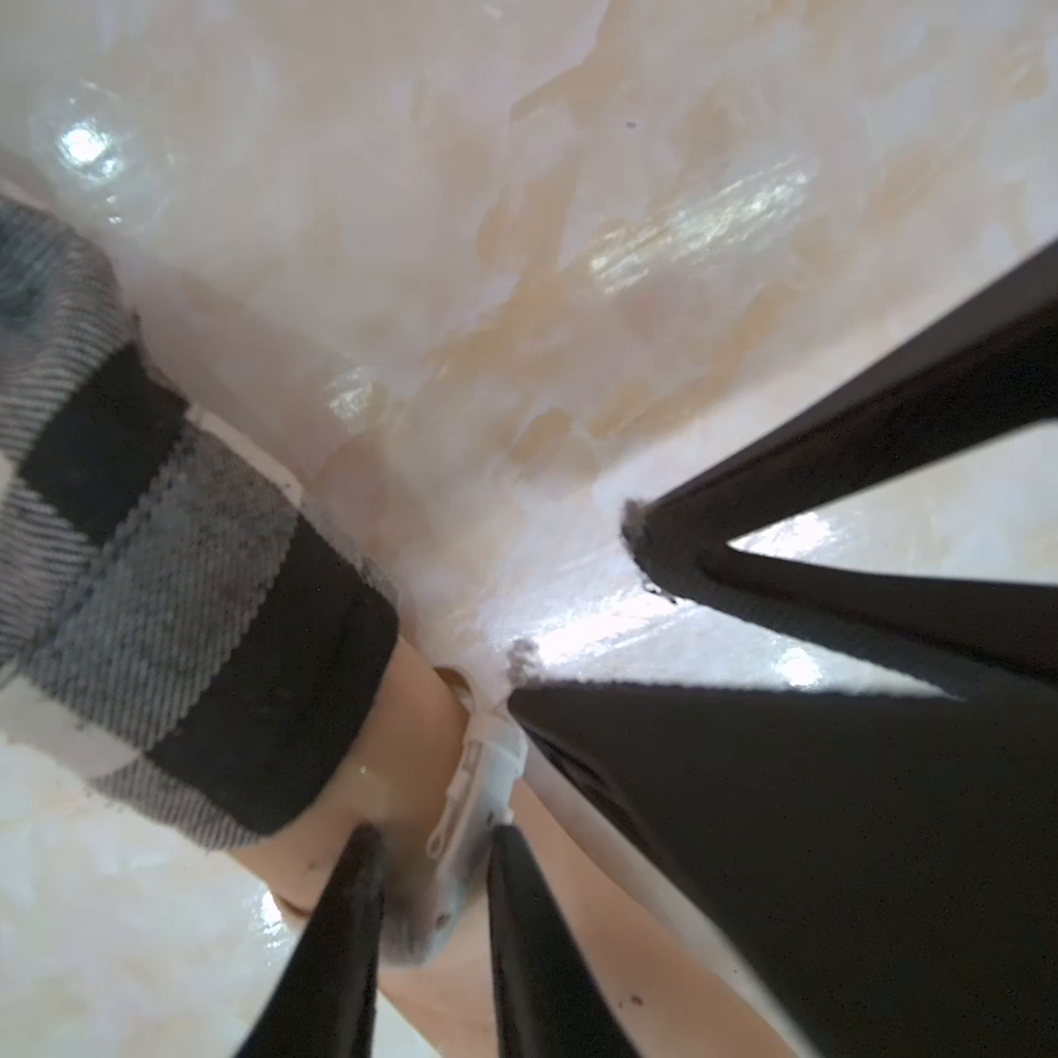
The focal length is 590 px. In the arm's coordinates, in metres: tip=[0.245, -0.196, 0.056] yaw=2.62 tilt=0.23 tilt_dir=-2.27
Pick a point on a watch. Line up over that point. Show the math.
Watch: pixel (470, 798)
Spot straight below the gripper: (442, 836)
Offset right in the picture ≈ 0.005 m
Offset up in the picture ≈ 0.004 m
Picture right, in the arm's axes = (cos(yaw), sin(yaw)) = (cos(2.62), sin(2.62)) = (-0.867, 0.498)
Picture up, in the arm's axes = (-sin(yaw), cos(yaw)) = (-0.498, -0.867)
Move = offset right × picture right + offset up × picture up = 0.005 × (-0.867, 0.498) + 0.004 × (-0.498, -0.867) = (-0.006, -0.001) m
New position = tip + move = (0.245, -0.196) + (-0.006, -0.001) = (0.239, -0.197) m
Length of the move = √((-0.006)² + (-0.001)²) = 0.006 m
Already lined up (within 0.02 m)? 0.006 < 0.02, so yes
